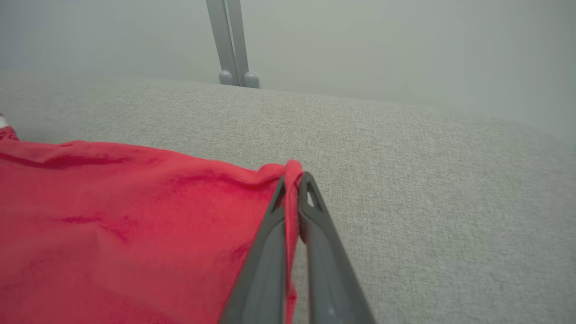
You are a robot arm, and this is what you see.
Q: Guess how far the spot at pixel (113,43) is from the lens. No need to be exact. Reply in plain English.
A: Depth: 60 centimetres.
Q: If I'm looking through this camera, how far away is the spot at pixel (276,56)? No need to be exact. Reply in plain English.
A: I'd estimate 55 centimetres.
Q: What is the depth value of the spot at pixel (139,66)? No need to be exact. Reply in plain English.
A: Around 64 centimetres.
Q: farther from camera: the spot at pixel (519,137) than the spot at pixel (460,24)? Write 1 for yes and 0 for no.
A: 0
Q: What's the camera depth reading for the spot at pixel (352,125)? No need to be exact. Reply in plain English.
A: About 24 centimetres.
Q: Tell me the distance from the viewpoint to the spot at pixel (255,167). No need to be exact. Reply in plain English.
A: About 19 centimetres from the camera.
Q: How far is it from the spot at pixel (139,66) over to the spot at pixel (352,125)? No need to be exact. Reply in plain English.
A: Straight line: 68 centimetres.
